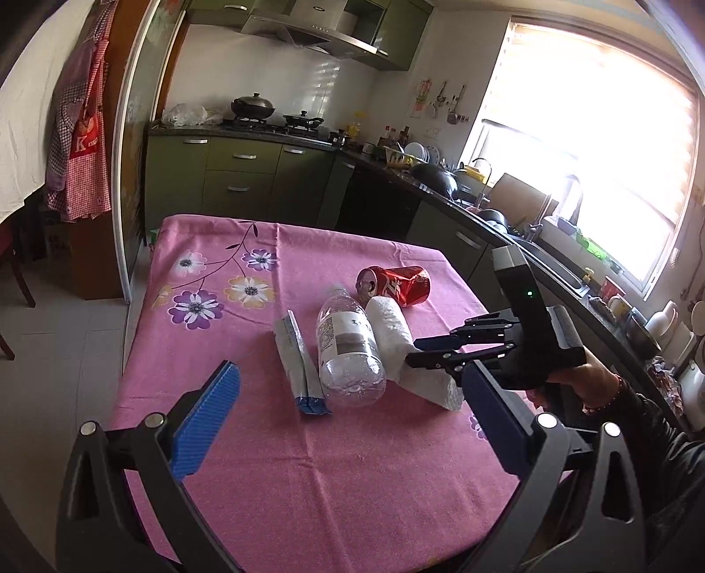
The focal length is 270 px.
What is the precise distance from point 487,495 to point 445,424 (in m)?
0.10

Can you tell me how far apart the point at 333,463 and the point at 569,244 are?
1.42m

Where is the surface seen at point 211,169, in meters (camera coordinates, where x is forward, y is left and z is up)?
(1.355, 0.827, 0.710)

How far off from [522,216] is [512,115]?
71.9cm

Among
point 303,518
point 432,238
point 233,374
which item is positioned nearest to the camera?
point 233,374

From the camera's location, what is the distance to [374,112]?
1953 millimetres

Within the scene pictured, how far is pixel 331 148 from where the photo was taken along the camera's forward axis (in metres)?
1.65

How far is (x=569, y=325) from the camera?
0.606ft

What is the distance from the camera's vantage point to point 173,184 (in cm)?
127.6

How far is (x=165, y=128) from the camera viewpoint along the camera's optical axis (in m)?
1.05

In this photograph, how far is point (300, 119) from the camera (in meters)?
1.61

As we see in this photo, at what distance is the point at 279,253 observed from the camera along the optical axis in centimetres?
45.3

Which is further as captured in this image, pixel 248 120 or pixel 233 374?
pixel 248 120

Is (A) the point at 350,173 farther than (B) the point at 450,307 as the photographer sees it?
Yes

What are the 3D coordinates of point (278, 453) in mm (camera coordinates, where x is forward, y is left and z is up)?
(193, 61, -139)

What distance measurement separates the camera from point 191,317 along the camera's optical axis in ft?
0.92

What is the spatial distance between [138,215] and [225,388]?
1.68 meters

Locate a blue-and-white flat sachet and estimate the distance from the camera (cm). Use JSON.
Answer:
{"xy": [298, 366], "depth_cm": 25.6}
